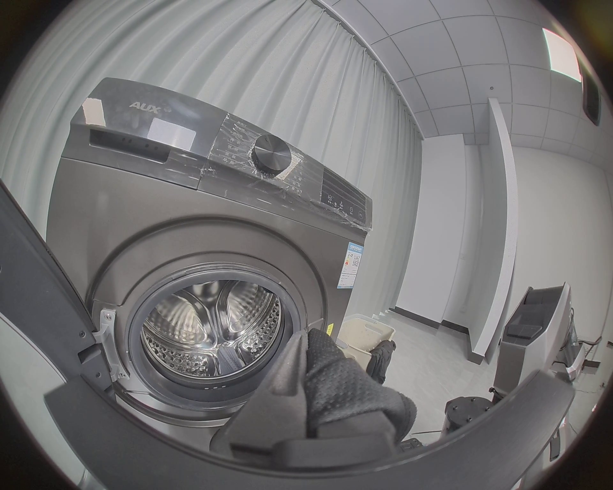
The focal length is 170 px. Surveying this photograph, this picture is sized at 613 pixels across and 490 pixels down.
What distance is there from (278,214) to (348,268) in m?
0.221

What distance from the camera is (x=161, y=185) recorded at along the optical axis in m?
0.152

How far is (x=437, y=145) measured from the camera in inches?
81.46

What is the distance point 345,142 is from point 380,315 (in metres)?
2.000

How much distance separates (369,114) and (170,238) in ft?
5.632

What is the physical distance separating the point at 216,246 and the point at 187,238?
4.1 cm

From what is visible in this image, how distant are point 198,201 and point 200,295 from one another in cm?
39.2

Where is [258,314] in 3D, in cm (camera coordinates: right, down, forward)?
(-18.5, 27.3, 60.1)

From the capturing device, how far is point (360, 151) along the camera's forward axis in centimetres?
117.0

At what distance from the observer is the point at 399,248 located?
6.231 feet

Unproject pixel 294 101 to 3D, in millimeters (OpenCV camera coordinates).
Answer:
(-67, -834, 777)

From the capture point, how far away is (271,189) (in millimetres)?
235

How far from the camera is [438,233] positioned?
6.483 ft

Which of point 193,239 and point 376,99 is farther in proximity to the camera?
point 376,99

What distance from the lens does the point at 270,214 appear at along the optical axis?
24.4 cm

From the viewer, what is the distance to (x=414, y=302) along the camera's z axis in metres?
2.041

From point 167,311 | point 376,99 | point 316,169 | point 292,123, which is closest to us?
point 316,169

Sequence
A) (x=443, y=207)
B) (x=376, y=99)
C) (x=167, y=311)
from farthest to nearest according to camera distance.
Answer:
(x=443, y=207)
(x=376, y=99)
(x=167, y=311)

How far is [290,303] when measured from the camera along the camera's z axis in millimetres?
303

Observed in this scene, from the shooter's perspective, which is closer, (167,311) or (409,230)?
(167,311)

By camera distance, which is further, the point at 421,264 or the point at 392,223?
the point at 421,264

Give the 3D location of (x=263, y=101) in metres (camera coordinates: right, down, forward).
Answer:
(-0.219, -0.734, 0.670)

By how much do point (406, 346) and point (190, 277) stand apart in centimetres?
173.5
